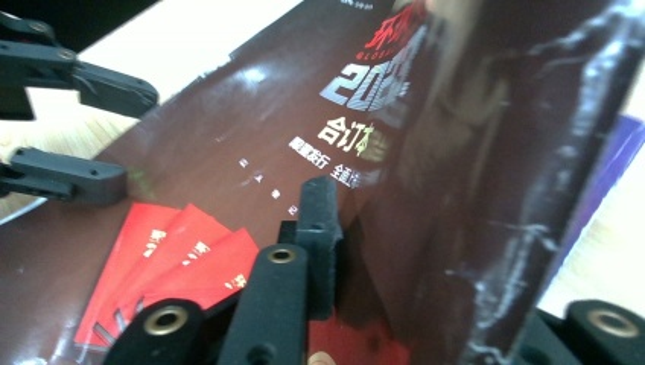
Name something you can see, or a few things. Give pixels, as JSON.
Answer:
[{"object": "cover", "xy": [470, 189]}]

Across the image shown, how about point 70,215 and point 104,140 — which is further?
point 104,140

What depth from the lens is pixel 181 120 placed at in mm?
187

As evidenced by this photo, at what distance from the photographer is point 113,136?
236 mm

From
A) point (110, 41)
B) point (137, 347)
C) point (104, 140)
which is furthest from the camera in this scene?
point (110, 41)

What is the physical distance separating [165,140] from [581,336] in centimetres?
19.1

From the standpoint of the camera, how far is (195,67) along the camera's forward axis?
256mm

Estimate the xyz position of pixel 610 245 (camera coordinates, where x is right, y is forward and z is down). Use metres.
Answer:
(0.126, 0.143, 0.028)

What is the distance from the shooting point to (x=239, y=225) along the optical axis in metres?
0.15

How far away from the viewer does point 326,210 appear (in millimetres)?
87

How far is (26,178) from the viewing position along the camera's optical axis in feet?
0.43

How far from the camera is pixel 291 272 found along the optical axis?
2.59 inches

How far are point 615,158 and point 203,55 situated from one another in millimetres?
265

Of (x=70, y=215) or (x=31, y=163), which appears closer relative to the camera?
(x=31, y=163)

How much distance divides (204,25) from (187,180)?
177 millimetres

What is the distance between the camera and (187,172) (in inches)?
6.83

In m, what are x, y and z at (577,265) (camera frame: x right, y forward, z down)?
(0.111, 0.142, 0.036)
